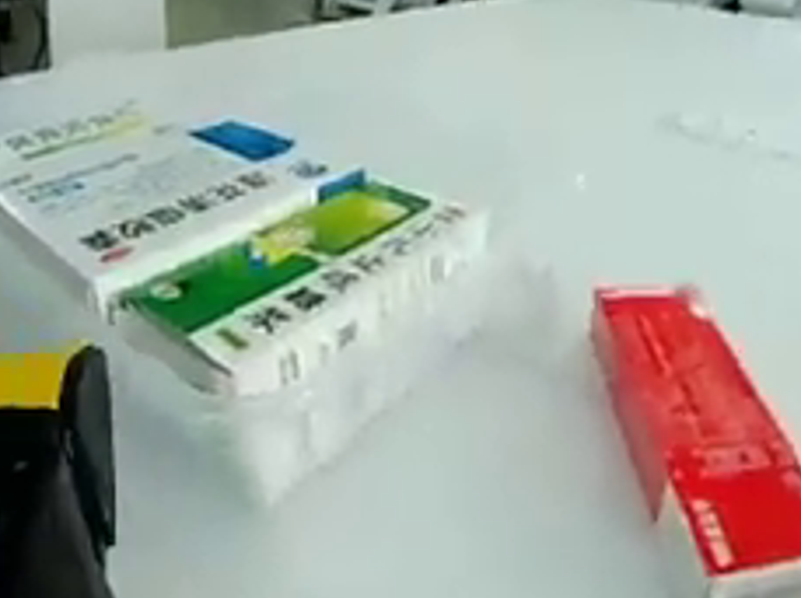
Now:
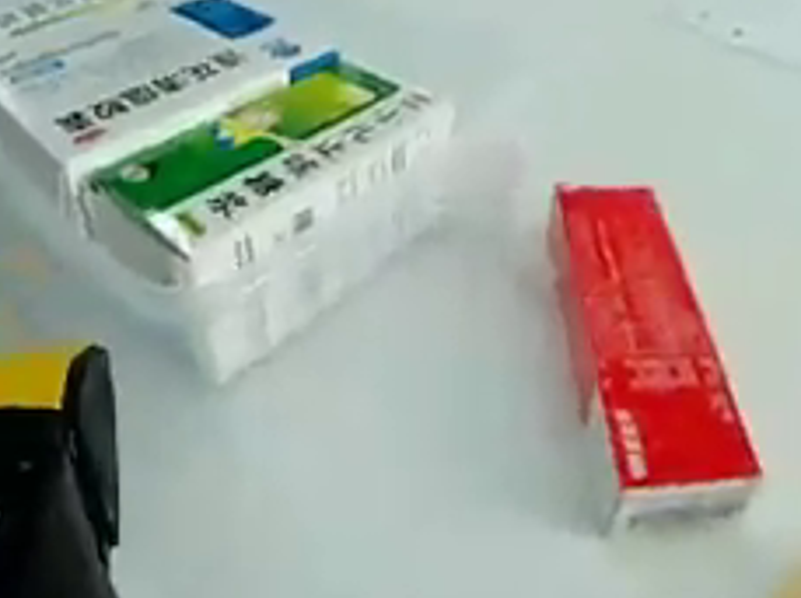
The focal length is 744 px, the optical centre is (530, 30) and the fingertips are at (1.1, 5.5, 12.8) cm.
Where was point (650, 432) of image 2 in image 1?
[729, 518]
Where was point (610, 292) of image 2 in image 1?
[665, 386]
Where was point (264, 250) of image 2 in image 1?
[309, 364]
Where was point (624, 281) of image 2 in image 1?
[678, 374]
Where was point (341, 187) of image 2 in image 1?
[382, 299]
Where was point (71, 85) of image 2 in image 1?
[93, 205]
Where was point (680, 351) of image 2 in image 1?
[747, 437]
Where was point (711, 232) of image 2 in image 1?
[753, 326]
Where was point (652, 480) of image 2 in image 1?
[738, 565]
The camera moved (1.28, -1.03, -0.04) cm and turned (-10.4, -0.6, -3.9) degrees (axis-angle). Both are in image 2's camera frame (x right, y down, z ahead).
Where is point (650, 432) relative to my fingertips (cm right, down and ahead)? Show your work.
Same point in image 1: (729, 518)
Lens distortion: too large to triangulate
Depth by eye ≈ 17.4 cm
Right of the camera ≈ 3.2 cm
Down from the camera ≈ 10.6 cm
Offset = (right, down, depth) - fingertips = (3.2, 10.6, 17.4) - (1.1, 5.5, 12.8) = (2.1, 5.1, 4.6) cm
Would closing now pinch that exact spot? no
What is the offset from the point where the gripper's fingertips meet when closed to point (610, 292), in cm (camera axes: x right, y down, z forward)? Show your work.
Same point in image 1: (665, 386)
Lens distortion: too large to triangulate
Depth by eye ≈ 22.9 cm
Right of the camera ≈ 2.6 cm
Down from the camera ≈ 8.5 cm
Offset = (right, down, depth) - fingertips = (2.6, 8.5, 22.9) - (1.1, 5.5, 12.8) = (1.5, 3.0, 10.1) cm
Would closing now pinch that exact spot? no
